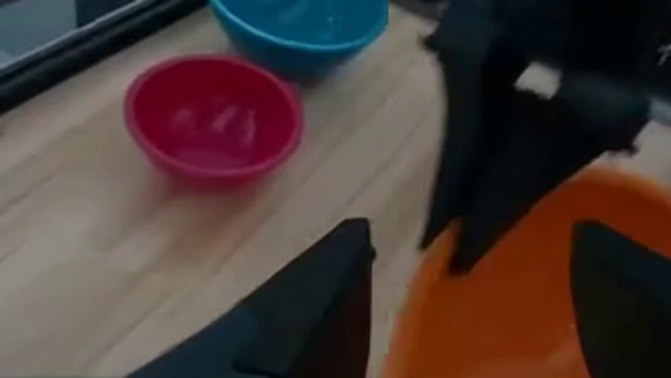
Measured from the camera, the farther of the point at (100, 240) and the point at (308, 55) is the point at (308, 55).
The photo places the point at (643, 49) at a depth of 7.2 in.
The photo places the point at (220, 309) at a depth of 16.9 in.
